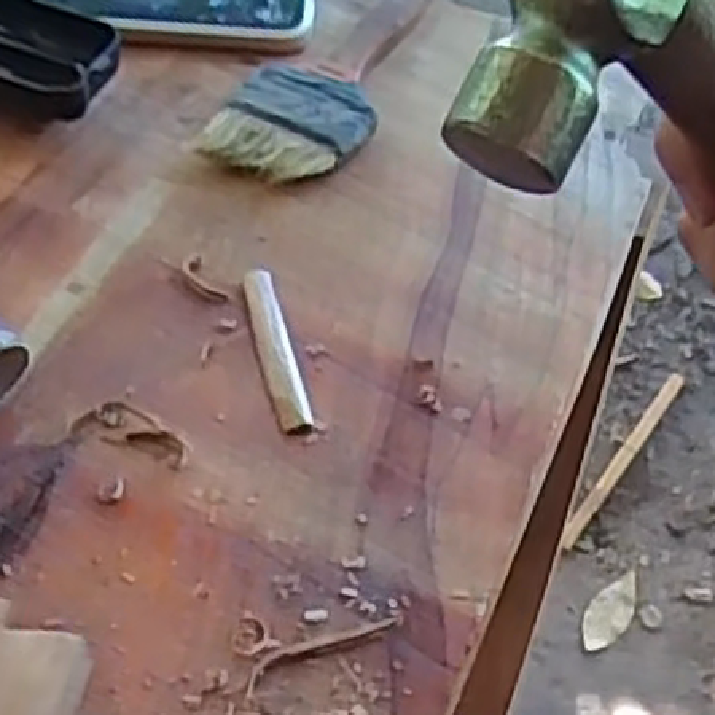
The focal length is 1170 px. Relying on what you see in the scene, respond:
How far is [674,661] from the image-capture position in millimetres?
1314

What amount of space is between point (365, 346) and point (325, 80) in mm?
142

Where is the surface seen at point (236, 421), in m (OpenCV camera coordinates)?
(-0.043, 0.023, 0.428)

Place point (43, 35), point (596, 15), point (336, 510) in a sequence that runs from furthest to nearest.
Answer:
1. point (43, 35)
2. point (336, 510)
3. point (596, 15)

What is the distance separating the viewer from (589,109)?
231 mm

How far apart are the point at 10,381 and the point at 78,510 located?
0.187ft

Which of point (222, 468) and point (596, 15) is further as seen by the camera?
point (222, 468)

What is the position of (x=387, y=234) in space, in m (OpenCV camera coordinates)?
(0.013, -0.050, 0.492)

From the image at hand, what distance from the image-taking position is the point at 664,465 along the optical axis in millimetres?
1458

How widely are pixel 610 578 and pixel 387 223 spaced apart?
3.230 ft

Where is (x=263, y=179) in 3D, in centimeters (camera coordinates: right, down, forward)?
(-3.9, -7.4, 50.5)

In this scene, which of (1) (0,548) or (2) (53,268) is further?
(2) (53,268)

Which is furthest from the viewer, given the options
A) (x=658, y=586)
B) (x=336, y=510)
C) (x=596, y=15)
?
(x=658, y=586)

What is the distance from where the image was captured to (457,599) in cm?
38.2

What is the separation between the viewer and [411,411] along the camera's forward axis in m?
0.432

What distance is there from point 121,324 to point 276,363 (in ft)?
0.205

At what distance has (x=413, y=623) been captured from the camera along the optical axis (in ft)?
1.231

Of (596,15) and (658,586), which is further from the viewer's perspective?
(658,586)

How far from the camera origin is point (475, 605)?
38.1 cm

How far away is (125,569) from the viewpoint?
1.272 feet

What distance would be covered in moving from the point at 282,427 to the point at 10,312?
11.4 centimetres

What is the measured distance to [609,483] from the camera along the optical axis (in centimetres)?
144.9

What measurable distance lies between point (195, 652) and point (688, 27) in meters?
0.235
